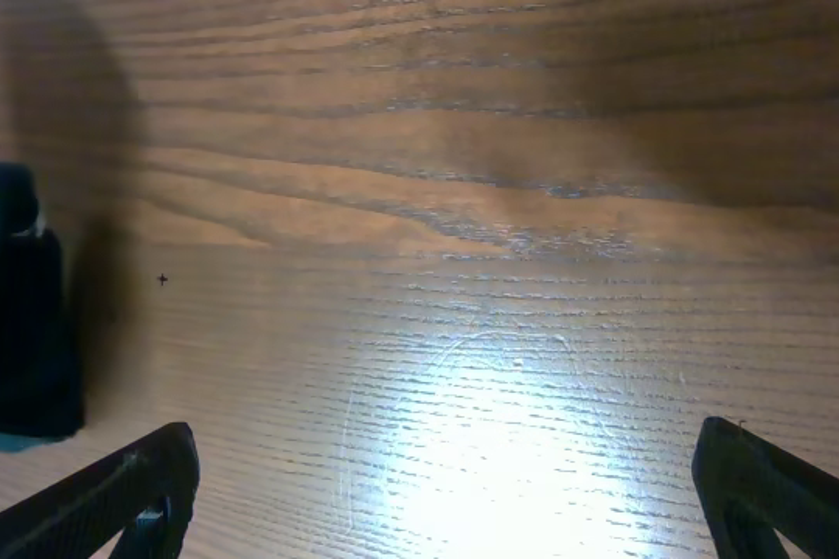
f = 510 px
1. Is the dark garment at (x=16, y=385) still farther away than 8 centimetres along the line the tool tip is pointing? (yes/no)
Yes.
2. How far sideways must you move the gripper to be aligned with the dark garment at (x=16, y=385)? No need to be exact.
7 inches left.
